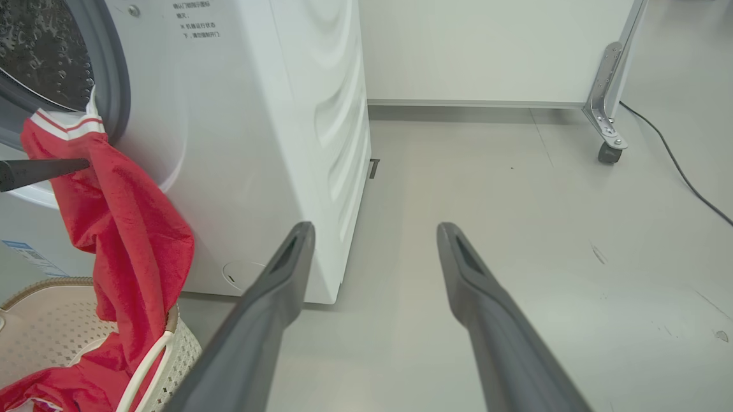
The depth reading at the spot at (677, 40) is 136.4 centimeters.
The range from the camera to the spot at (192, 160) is 31.6 centimeters.
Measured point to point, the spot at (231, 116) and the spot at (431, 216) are 47.2 centimeters apart.
